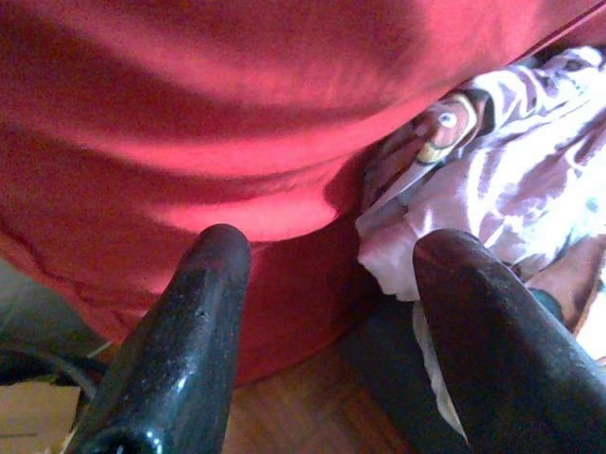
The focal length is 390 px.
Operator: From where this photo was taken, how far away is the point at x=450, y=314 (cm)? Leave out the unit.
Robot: 8.4
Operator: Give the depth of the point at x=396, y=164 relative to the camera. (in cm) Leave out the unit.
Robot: 32.1
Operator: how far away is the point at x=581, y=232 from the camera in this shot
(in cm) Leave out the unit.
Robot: 32.9
